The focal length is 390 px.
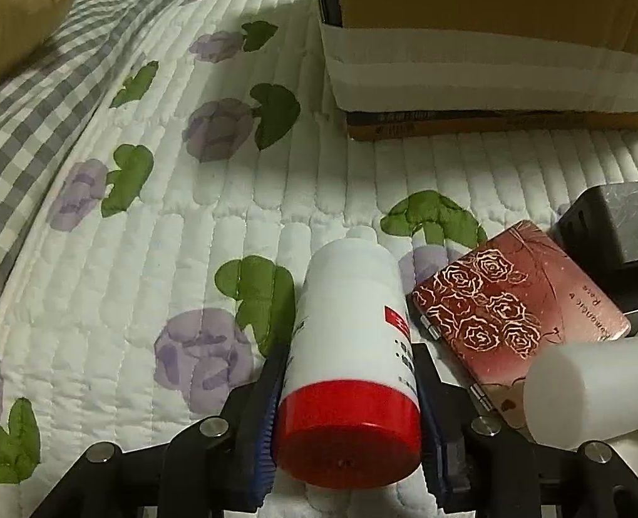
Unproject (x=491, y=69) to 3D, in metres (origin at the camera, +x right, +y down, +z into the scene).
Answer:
(0.072, -0.082, 0.139)

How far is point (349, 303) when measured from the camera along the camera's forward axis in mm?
106

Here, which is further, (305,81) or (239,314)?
(305,81)

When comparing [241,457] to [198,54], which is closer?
[241,457]

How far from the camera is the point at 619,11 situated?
9.7 cm

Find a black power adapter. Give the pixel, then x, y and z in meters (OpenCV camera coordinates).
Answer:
(632,223), at (0.131, -0.015, 0.123)

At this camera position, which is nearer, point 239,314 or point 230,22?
point 239,314

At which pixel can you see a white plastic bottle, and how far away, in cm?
(624,385), 7.9 cm

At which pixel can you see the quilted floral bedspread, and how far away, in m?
(143, 204), 0.170 m

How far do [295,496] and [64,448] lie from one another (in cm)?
9.1

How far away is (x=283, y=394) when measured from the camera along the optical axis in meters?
0.089

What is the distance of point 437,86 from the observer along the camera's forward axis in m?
0.151

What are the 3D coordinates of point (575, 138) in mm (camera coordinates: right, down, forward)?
(149, -71, 181)

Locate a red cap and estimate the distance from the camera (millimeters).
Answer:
[349,433], 74 millimeters

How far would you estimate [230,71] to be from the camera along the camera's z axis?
0.222m

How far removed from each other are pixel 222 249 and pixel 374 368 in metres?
0.097

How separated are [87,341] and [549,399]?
162mm

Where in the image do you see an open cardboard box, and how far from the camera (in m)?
(499,22), 0.117 m

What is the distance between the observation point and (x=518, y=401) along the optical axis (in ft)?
0.371

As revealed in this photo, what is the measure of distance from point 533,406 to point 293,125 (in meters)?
0.171

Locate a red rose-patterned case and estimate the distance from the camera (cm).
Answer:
(519,311), 13.1 cm

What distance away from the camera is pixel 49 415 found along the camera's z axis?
0.379ft

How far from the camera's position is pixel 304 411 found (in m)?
0.077
